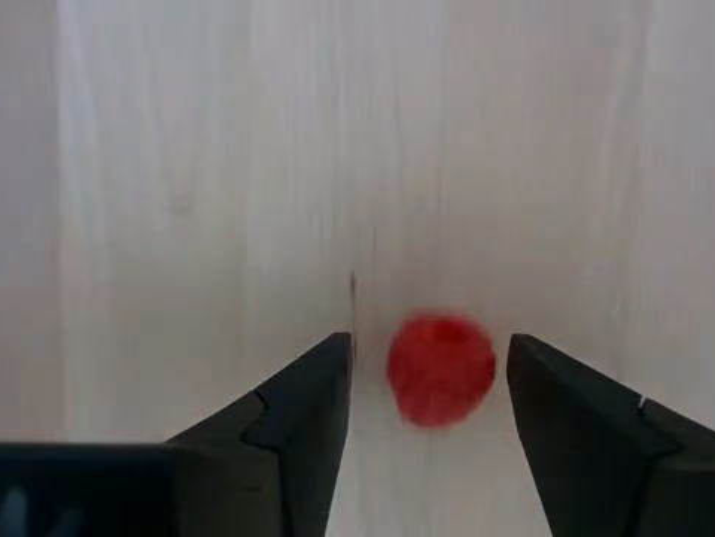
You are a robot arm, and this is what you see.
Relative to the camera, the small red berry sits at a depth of 11.8 centimetres.
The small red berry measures 2.8 centimetres across.
